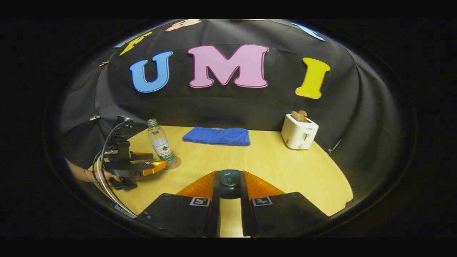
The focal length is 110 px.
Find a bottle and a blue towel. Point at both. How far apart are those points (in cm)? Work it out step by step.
Bottle: at (156, 133), depth ≈ 28.1 cm
Blue towel: at (229, 136), depth ≈ 58.1 cm
Offset across the image ≈ 23.2 cm
Depth offset = 58.1 − 28.1 = 30.0 cm
Total distance = √(offset across the image² + depth offset²) = √(23.2² + 30.0²) = 37.9 cm
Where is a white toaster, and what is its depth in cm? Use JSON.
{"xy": [299, 131], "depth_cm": 42.0}
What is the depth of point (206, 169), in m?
0.377
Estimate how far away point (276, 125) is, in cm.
62.7
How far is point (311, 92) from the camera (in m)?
0.411
